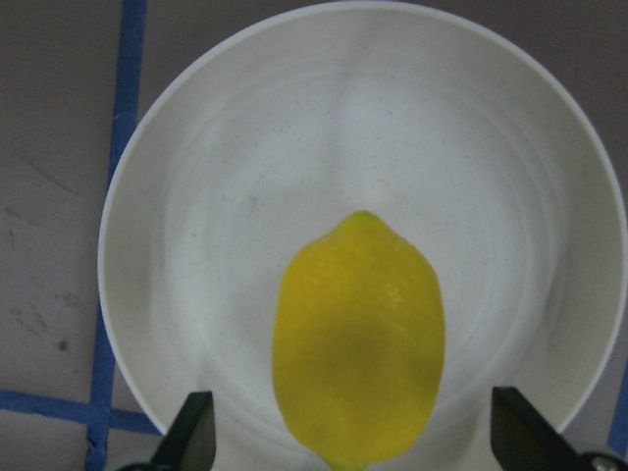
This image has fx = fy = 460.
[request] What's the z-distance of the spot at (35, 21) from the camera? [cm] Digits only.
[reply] 18.2
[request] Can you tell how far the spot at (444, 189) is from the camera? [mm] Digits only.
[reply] 186
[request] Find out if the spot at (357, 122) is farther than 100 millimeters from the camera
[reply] Yes
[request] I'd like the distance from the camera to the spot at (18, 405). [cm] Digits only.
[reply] 20.9
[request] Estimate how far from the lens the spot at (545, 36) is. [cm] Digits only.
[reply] 17.9
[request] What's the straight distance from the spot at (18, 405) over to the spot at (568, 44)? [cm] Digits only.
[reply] 28.5
